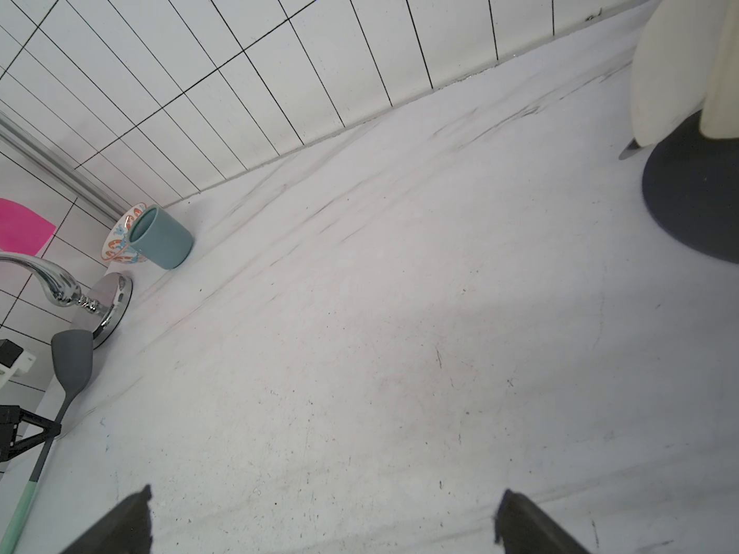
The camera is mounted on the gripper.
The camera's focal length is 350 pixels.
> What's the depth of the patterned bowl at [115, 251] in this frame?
25.9 inches
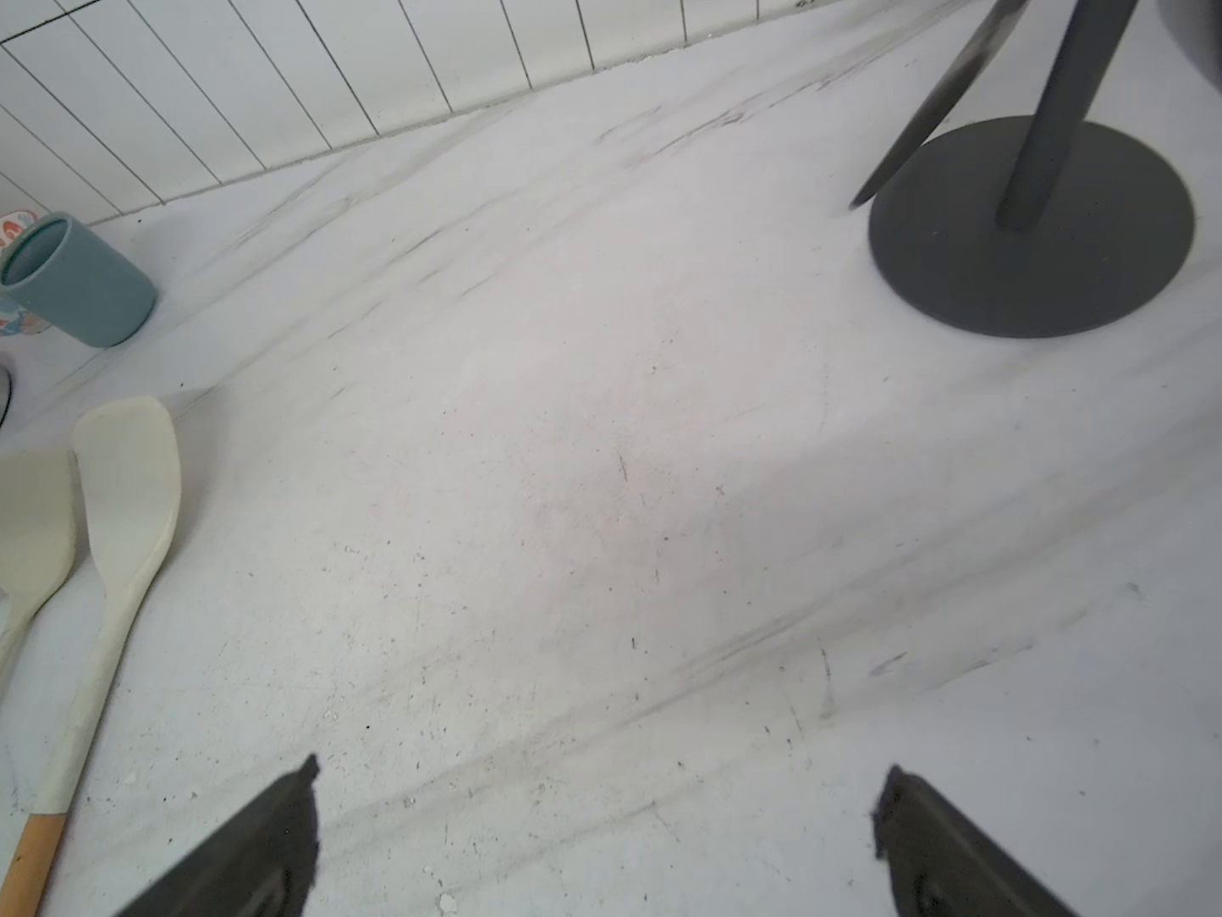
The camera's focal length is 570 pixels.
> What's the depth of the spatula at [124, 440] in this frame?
14.2 inches
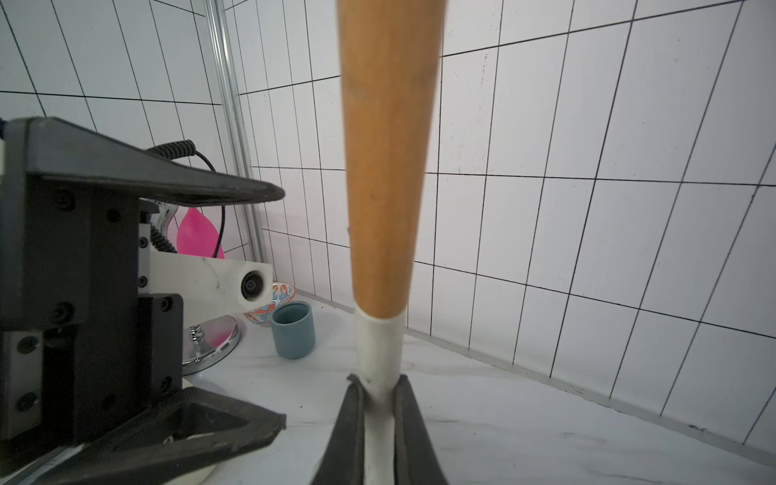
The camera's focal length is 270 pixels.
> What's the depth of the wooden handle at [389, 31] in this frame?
1.5 inches
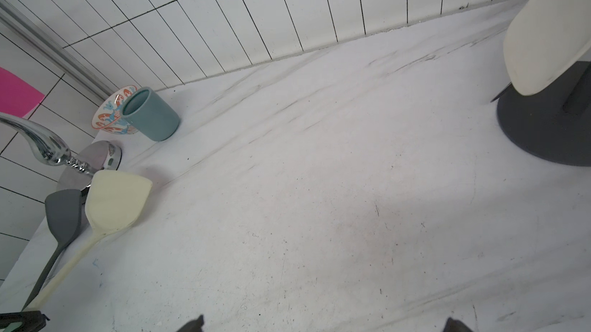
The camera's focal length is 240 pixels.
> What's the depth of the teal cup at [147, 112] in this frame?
17.8 inches
